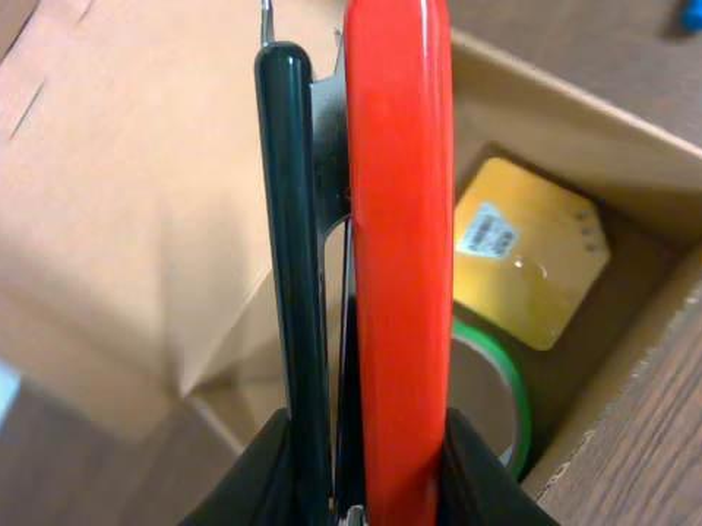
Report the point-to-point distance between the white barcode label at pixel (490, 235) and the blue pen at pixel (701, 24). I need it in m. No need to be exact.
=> Around 0.15m
